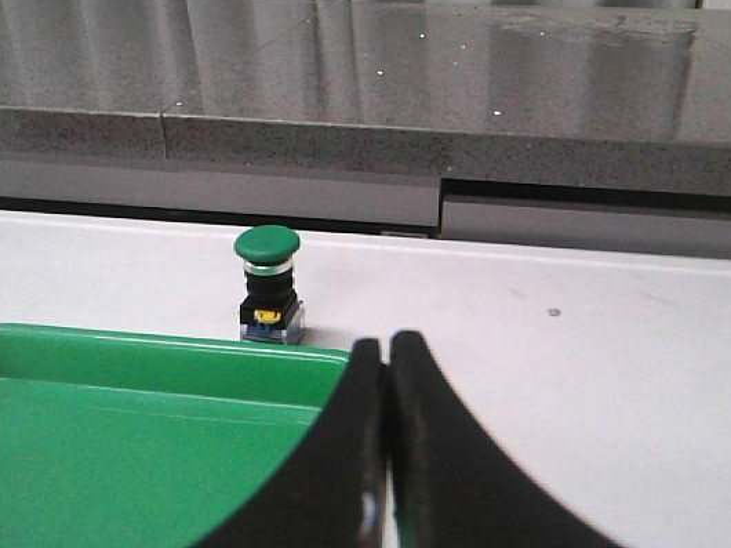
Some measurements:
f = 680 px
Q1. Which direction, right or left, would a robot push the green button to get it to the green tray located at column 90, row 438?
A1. Left

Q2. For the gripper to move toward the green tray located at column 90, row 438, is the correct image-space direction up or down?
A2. Down

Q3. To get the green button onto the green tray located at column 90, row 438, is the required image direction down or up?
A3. Down

